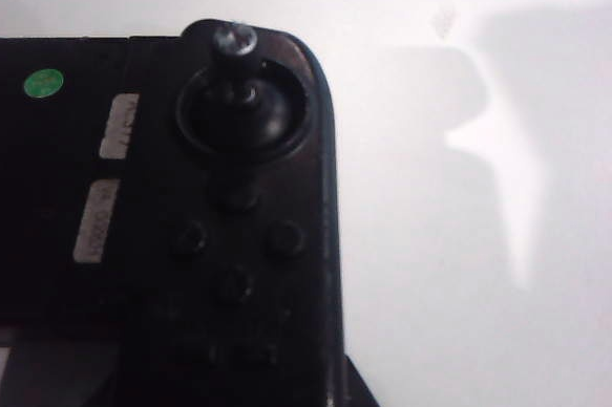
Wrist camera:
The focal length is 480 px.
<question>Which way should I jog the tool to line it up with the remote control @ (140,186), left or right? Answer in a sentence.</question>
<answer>The side of the gripper that the remote control @ (140,186) is on is the left.</answer>
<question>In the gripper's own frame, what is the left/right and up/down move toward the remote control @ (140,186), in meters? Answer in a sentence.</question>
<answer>To center the remote control @ (140,186) on the tool axis, the gripper moves 0.020 m left and 0.030 m up.</answer>
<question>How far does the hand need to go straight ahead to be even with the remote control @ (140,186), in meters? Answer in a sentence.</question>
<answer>The approach depth from the fingertips to the remote control @ (140,186) is about 0.018 m.</answer>
